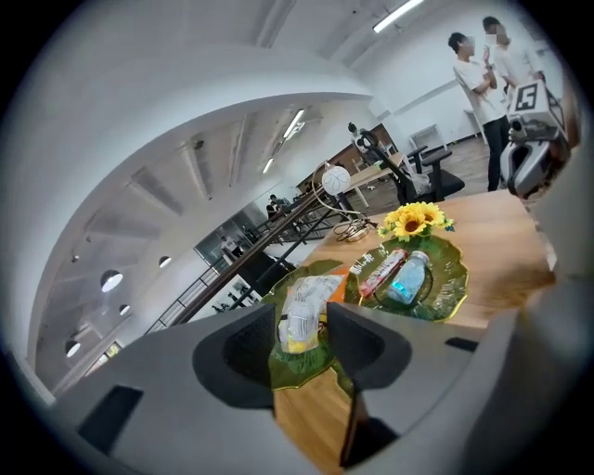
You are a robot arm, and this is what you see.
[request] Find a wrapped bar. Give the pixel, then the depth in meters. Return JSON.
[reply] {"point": [380, 270], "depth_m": 0.23}
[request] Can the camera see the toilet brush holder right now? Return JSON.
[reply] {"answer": false}
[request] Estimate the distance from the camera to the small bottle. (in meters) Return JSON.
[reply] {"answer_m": 0.17}
